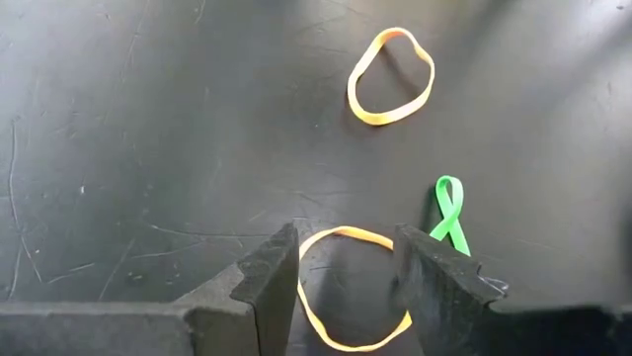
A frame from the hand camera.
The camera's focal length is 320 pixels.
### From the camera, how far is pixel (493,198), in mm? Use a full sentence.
Pixel (493,198) appears at a camera distance of 182 mm.

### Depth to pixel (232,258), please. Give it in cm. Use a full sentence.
In this image, the depth of pixel (232,258) is roughly 14.6 cm.

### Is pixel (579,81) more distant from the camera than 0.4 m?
no

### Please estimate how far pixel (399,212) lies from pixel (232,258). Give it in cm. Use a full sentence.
The 3D distance between pixel (399,212) and pixel (232,258) comes to 8.7 cm.

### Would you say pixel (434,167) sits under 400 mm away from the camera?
yes

